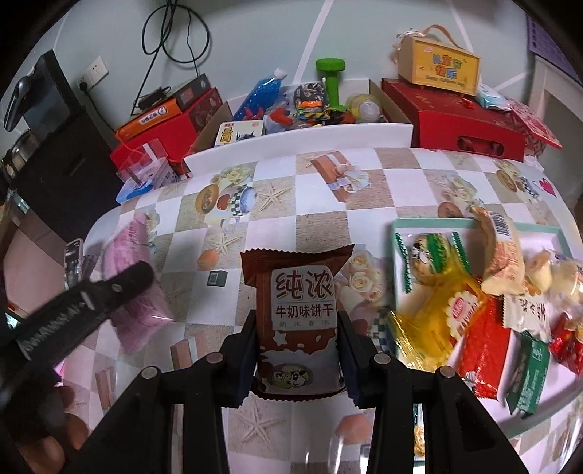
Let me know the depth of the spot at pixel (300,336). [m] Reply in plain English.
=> Approximately 0.097 m.
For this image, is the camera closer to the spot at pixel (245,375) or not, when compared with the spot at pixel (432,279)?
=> Yes.
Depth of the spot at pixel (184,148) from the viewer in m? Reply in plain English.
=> About 0.433 m.
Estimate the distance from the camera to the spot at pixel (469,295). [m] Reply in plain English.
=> I'd say 0.133 m.
